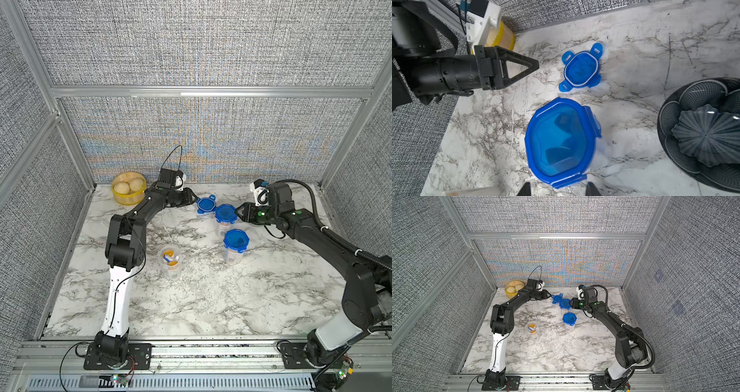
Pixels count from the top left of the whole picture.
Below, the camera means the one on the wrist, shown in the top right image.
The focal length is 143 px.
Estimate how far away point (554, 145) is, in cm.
15.8
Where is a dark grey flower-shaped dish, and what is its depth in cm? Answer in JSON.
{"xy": [713, 134], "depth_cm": 18.9}
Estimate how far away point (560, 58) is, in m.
0.390
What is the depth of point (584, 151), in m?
0.136
